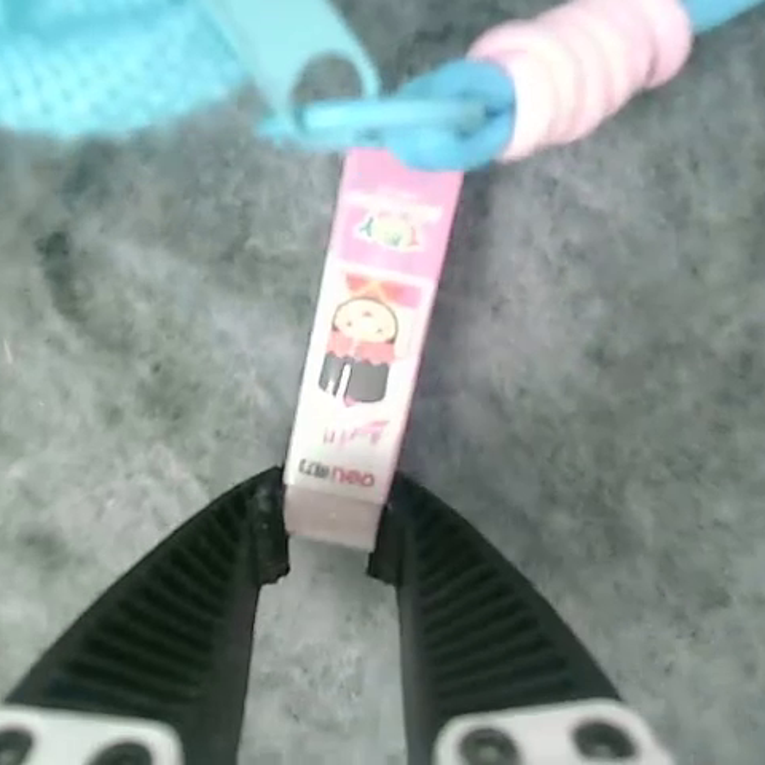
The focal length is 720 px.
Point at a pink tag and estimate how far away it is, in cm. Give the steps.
Pixel: (396, 211)
Edges: (311, 336), (420, 360)
Size in the image = sqrt((420 - 311)^2 + (360 - 336)^2) = 112 px
True size ≈ 1.6 cm
Distance = focal length * true size / size in the image = 720 * 1.6 / 112 = 10.3 cm
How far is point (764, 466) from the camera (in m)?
0.128
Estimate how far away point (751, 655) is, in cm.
13.5
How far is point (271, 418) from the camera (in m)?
0.122
